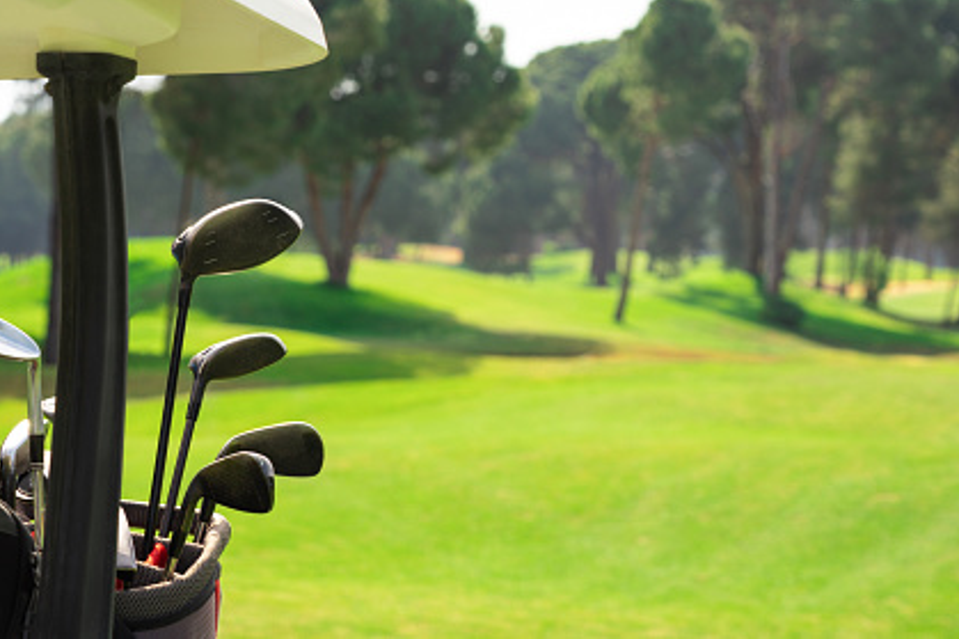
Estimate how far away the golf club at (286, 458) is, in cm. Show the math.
Edge pixels: (200, 504), (324, 444)
Real span ≈ 21.3 cm
Span in the image = √((324 − 200)² + (504 − 444)²) = 138 px
Focal length ≈ 1210 px
Distance from the camera = focal length × real span / span in the image = 1210 × 21.3 / 138 = 186.8 cm
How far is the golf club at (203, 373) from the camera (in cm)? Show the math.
Edge pixels: (281, 339), (159, 527)
Real span ≈ 35.4 cm
Span in the image = √((281 − 159)² + (527 − 339)²) = 224 px
Distance from the camera = focal length × real span / span in the image = 1210 × 35.4 / 224 = 191.2 cm
